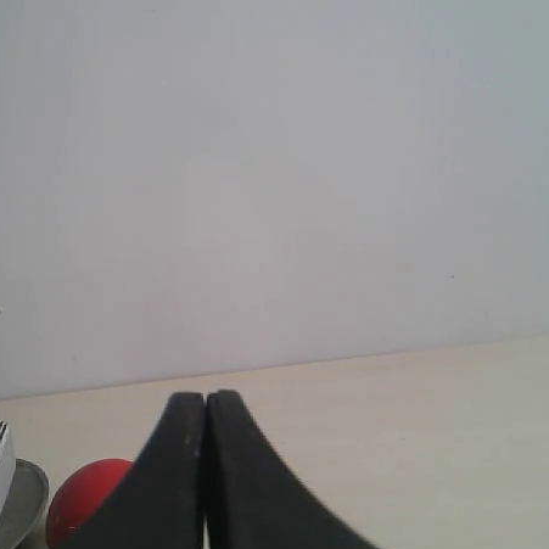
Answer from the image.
Tell me how the hand must move, in its own frame, to be at the red button @ (87,493). No need to be exact.
3 inches left; 9 inches down; 10 inches forward
